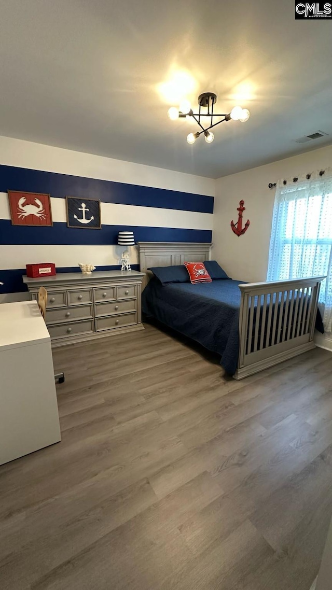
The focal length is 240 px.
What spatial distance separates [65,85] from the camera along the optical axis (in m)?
1.73

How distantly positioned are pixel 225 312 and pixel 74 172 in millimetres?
2613

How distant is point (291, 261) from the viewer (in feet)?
10.2

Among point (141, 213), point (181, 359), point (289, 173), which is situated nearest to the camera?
point (181, 359)

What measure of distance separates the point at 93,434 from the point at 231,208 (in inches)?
149

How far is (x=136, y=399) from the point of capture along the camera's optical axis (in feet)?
6.41

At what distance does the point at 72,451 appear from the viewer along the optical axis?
58.2 inches

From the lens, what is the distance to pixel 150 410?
1.83 m

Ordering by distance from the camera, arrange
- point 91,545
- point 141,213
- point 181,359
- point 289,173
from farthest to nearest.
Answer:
1. point 141,213
2. point 289,173
3. point 181,359
4. point 91,545

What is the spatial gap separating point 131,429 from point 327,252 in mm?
2800

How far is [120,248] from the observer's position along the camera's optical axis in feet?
11.9

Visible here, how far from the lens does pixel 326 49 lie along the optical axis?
1378mm

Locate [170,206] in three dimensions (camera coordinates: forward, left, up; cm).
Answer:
(394, -8, 147)

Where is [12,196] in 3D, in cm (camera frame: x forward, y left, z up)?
(277, 180, 116)

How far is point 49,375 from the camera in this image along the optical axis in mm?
1455

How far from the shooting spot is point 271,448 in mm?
1508

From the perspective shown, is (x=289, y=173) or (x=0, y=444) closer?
(x=0, y=444)

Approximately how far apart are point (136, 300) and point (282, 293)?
1908 millimetres

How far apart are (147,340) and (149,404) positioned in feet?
4.14

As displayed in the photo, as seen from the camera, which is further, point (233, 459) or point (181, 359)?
point (181, 359)

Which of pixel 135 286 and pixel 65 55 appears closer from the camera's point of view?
pixel 65 55

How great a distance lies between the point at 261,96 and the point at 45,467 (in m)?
2.97

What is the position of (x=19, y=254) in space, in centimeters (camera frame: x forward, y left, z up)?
(292, 181, 50)
